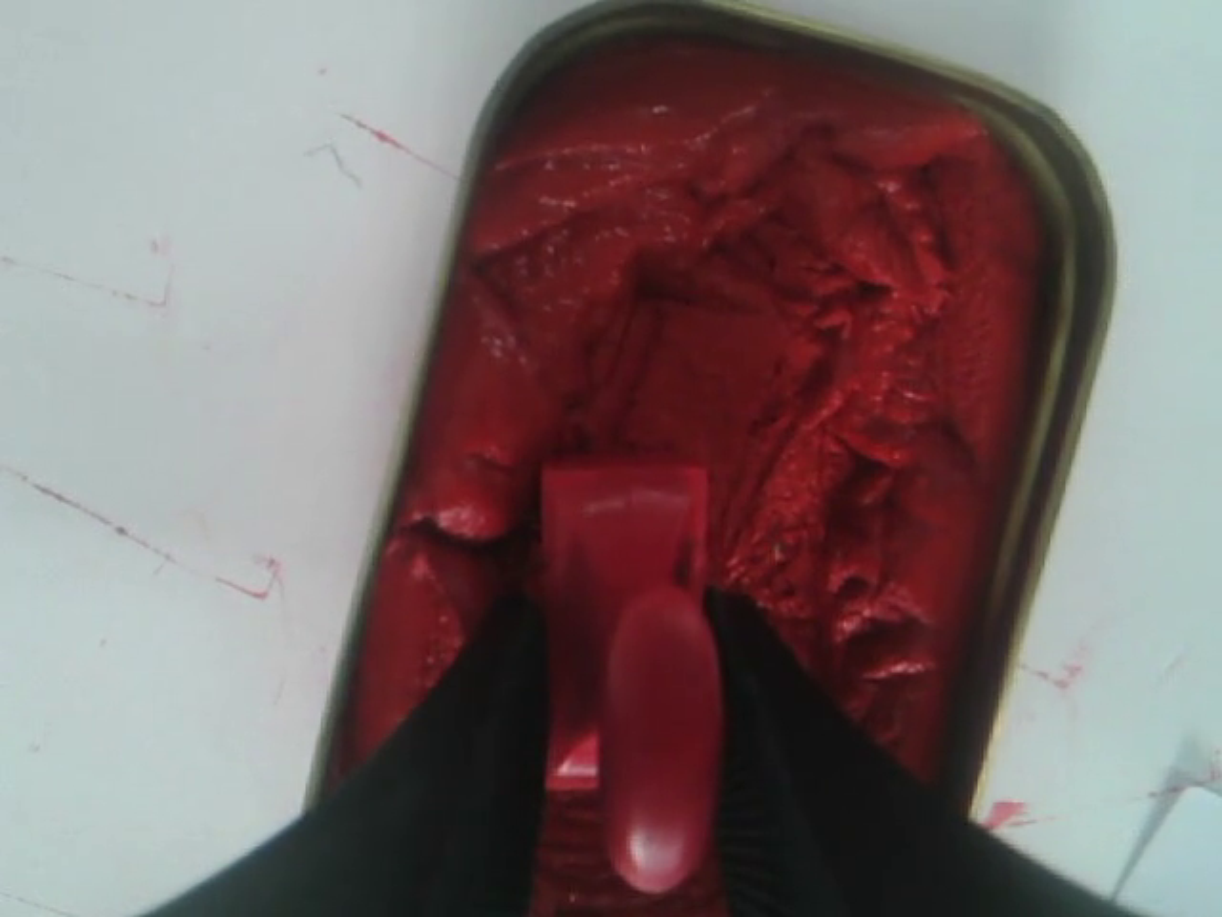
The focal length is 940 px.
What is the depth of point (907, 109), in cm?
11.6
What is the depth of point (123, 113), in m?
0.119
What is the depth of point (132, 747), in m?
0.128
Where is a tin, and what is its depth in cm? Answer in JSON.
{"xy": [1066, 186], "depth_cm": 12.2}
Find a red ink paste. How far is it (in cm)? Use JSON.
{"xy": [753, 266], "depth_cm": 11.8}
